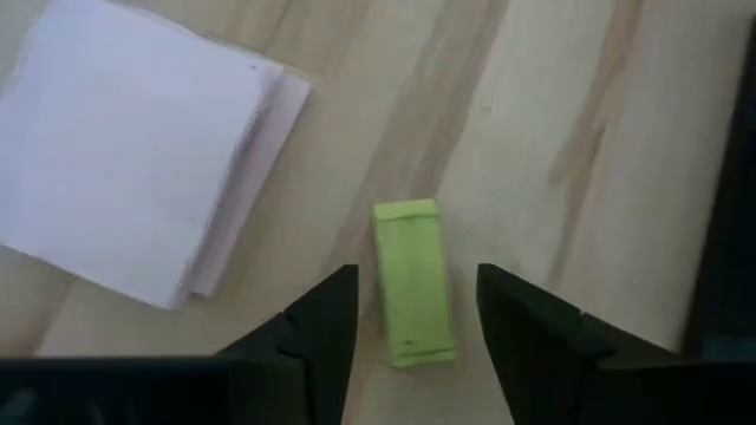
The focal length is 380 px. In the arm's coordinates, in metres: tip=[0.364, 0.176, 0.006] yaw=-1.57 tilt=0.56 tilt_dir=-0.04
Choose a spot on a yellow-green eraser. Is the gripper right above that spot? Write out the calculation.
Yellow-green eraser: pixel (412, 281)
Where the gripper would land: (412, 279)
Error right in the image ≈ 0.000 m
Error up in the image ≈ -0.001 m
Image right, in the arm's axes = (cos(yaw), sin(yaw)) = (cos(-1.57), sin(-1.57)) = (0.001, -1.000)
Image up, in the arm's axes = (-sin(yaw), cos(yaw)) = (1.000, 0.001)
Move = error right * image right + error up * image up = 0.000 * (0.001, -1.000) + (-0.001) * (1.000, 0.001) = (-0.001, 0.000) m
Target = tip + move = (0.364, 0.176) + (-0.001, 0.000) = (0.363, 0.176) m
Distance to move = sqrt((-0.001)^2 + 0.000^2) = 0.001 m
Lined up (within 0.02 m)? 0.001 < 0.02, so yes
